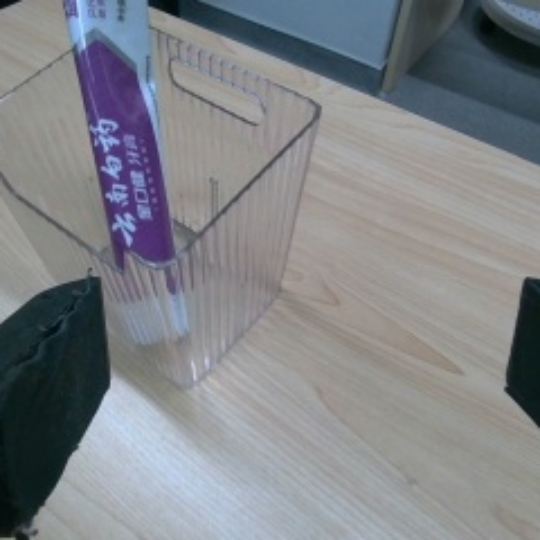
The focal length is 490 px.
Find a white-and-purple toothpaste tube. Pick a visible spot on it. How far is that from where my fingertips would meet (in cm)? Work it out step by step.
Where the fingertips would meet: at (305, 307), depth ≈ 11.2 cm
White-and-purple toothpaste tube: at (142, 201), depth ≈ 21.1 cm
Forward = object depth - fingertip depth = 21.1 - 11.2 = 9.9 cm
Right of the fingertips ≈ -6.2 cm
Down from the fingertips ≈ -3.8 cm
Distance = sqrt(forward^2 + right^2 + down^2) = sqrt(9.9^2 + (-6.2)^2 + (-3.8)^2) = 12.3 cm
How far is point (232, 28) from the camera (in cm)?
152.1
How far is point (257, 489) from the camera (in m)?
0.209
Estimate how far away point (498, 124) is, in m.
1.339
